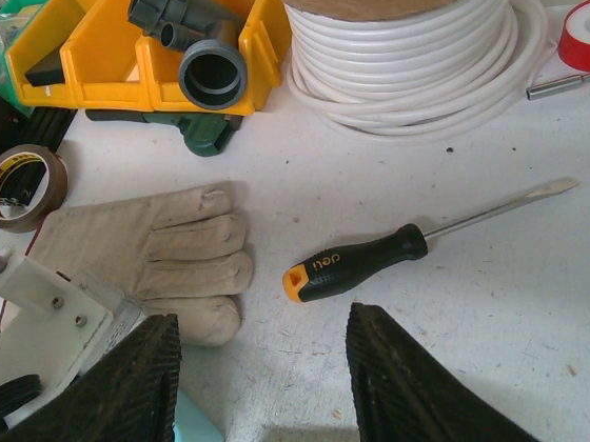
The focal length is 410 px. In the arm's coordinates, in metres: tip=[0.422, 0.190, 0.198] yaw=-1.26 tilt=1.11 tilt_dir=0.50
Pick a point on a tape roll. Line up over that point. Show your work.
Tape roll: pixel (28, 153)
Spot straight below the gripper: (368, 413)
Offset right in the image ~ -0.330 m
Offset up in the image ~ 0.261 m
Image right, in the arm's axes = (cos(yaw), sin(yaw)) = (cos(-1.26), sin(-1.26)) = (0.306, -0.952)
Image up, in the arm's axes = (-sin(yaw), cos(yaw)) = (0.952, 0.306)
Move = offset right * image right + offset up * image up = -0.330 * (0.306, -0.952) + 0.261 * (0.952, 0.306) = (0.147, 0.394) m
Goal = tip + move = (0.422, 0.190) + (0.147, 0.394) = (0.569, 0.584) m
Length of the move = sqrt(0.147**2 + 0.394**2) = 0.421 m
Already lined up (within 0.02 m)? 0.421 >= 0.02, so no
